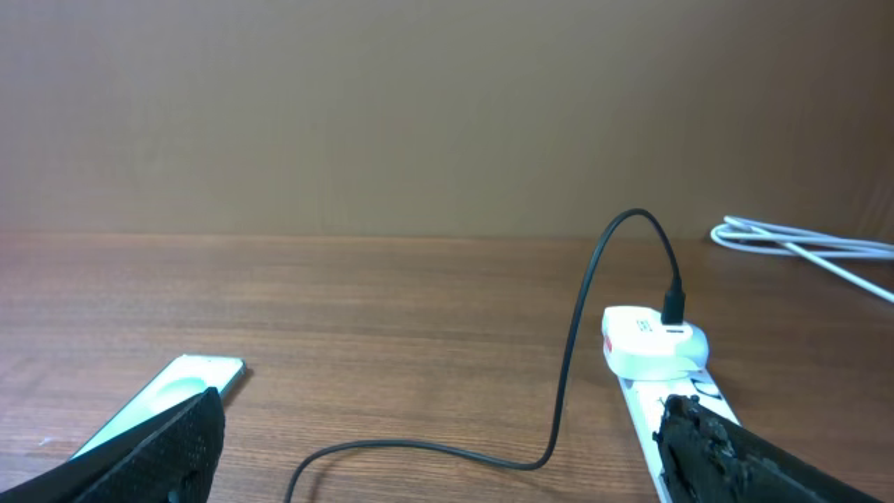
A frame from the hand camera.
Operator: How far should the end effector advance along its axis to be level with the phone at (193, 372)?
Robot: 22.8 cm
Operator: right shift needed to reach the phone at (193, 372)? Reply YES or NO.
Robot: NO
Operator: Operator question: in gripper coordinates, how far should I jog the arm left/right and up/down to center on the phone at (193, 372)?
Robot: left 21.1 cm / down 17.9 cm
